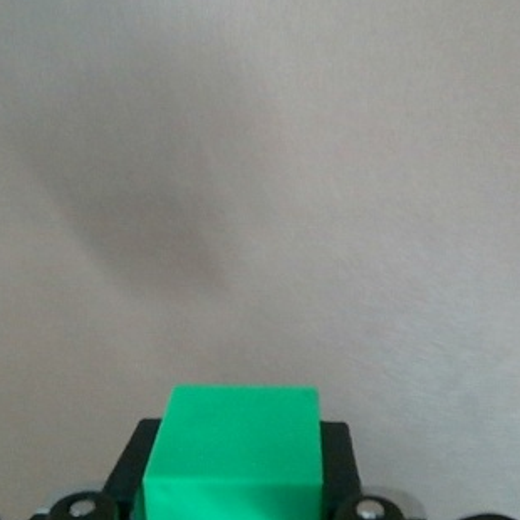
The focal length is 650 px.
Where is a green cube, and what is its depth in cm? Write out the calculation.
Position in the image: (235, 467)
Endpoints: (145, 501), (321, 501)
Apparent size = 321 - 145 = 176 px
Actual size: about 3.4 cm
Depth = focal length * actual size / apparent size = 650 * 3.4 / 176 = 12.6 cm
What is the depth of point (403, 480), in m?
0.26
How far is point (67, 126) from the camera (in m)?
0.23
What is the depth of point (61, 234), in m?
0.24
